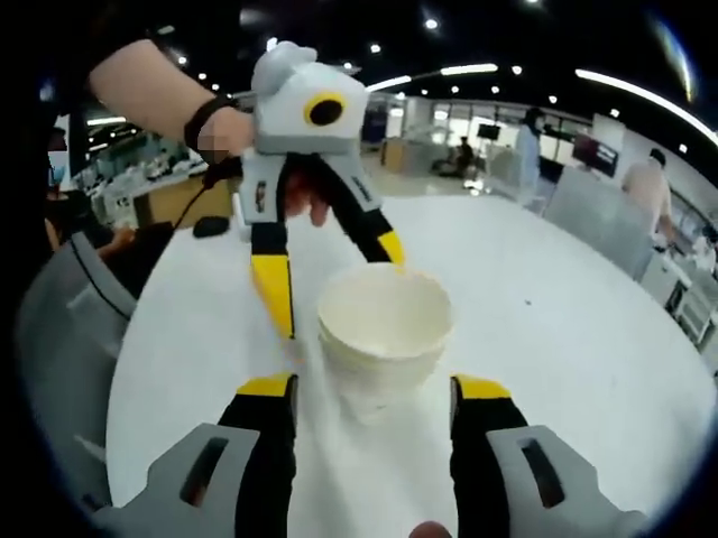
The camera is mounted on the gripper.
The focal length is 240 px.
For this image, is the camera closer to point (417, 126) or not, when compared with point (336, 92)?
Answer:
No.
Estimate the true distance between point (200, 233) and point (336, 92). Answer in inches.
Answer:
About 18in.
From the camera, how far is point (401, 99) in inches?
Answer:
About 174in.
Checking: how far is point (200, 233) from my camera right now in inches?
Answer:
About 16in.
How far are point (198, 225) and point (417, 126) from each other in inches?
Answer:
About 215in.
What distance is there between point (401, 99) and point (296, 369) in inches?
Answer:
About 234in.
